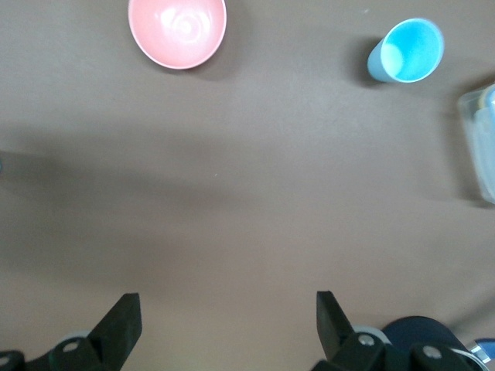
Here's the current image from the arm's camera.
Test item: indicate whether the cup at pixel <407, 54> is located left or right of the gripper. right
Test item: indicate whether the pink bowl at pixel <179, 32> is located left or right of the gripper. left
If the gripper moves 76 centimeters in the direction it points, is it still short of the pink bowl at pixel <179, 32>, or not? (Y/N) N
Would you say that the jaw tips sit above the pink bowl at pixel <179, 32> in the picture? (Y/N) N
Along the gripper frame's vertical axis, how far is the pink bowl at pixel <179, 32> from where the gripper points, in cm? up: 25.8
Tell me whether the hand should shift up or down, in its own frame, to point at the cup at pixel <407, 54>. up
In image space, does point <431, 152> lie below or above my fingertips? above
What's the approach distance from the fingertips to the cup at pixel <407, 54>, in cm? 29.7
